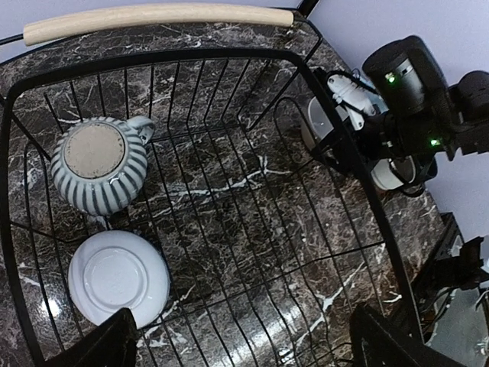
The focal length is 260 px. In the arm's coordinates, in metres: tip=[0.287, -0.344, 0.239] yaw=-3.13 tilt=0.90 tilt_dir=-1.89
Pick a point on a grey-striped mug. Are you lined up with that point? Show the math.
Grey-striped mug: at (99, 162)
Where the gripper would land if it went straight down: (173, 302)
Gap right in the image ≈ -0.088 m
Gap up in the image ≈ 0.116 m
Image right, in the arm's axes = (cos(yaw), sin(yaw)) = (cos(-3.13), sin(-3.13)) = (-1.000, -0.012)
Image up, in the arm's axes = (-sin(yaw), cos(yaw)) = (0.012, -1.000)
Move = gap right × image right + gap up × image up = -0.088 × (-1.000, -0.012) + 0.116 × (0.012, -1.000) = (0.089, -0.115) m
Target = tip + move = (0.287, -0.344) + (0.089, -0.115) = (0.376, -0.459) m
Distance to move = √(0.089² + (-0.115)²) = 0.145 m
Lined up (within 0.02 m)? 0.145 ≥ 0.02, so no
